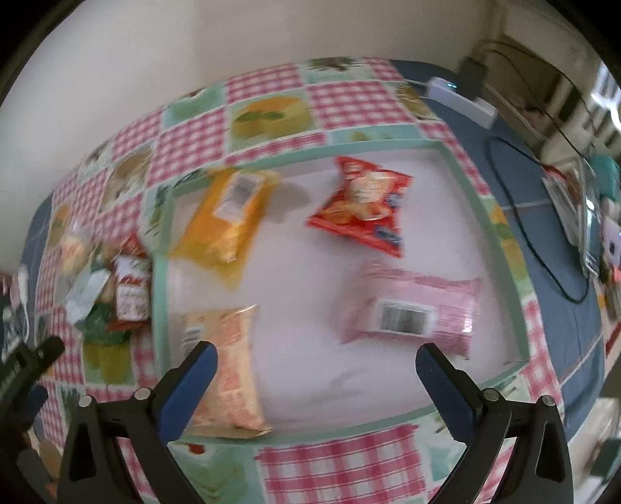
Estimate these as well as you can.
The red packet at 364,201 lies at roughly 16.0 centimetres from the camera.
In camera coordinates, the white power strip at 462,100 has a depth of 23.6 centimetres.
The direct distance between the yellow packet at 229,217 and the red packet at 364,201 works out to 9.9 centimetres.
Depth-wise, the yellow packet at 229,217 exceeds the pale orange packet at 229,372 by 2.8 centimetres.
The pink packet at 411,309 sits 13.7 centimetres from the camera.
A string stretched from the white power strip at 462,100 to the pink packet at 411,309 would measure 34.0 centimetres.
